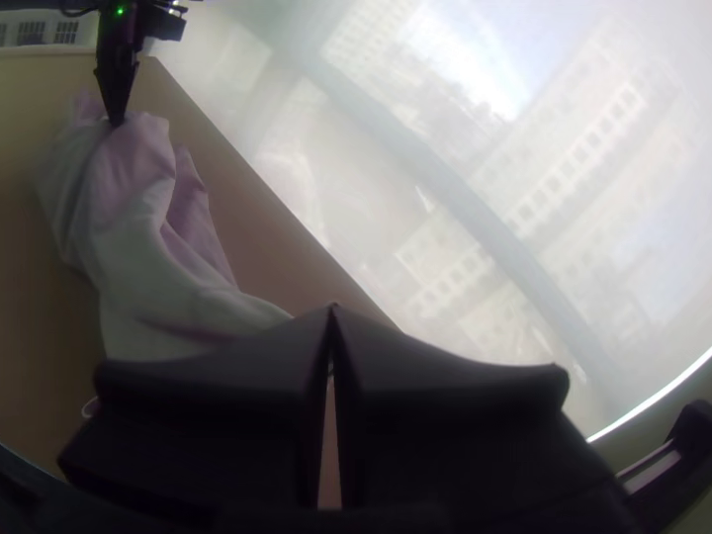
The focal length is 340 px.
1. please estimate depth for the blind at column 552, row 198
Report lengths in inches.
22.3 in
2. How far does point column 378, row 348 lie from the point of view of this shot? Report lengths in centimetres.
6.3 cm
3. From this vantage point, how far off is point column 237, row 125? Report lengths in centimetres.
83.6 cm
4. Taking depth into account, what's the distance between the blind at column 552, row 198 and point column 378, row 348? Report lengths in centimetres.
64.2 cm
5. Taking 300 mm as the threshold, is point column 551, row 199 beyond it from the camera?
Yes
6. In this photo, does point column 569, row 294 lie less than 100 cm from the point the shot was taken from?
Yes
